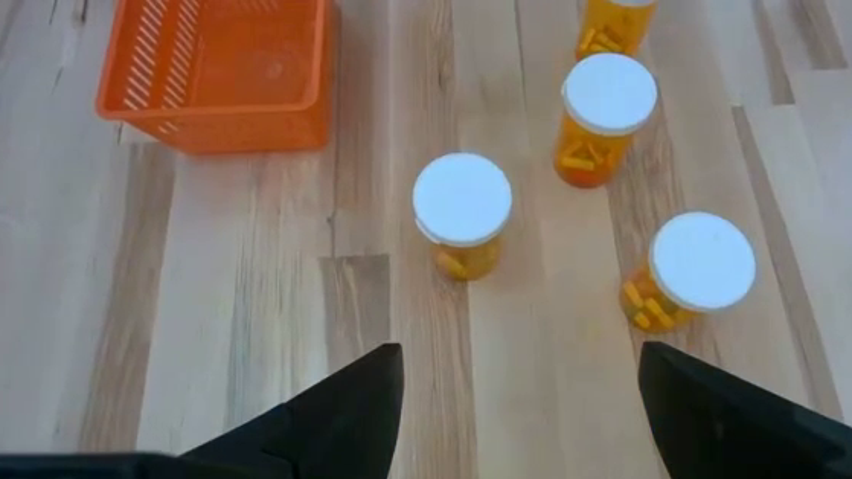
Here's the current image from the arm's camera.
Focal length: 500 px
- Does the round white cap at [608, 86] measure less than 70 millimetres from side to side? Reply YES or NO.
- YES.
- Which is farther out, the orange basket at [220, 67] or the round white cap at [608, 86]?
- That's the orange basket.
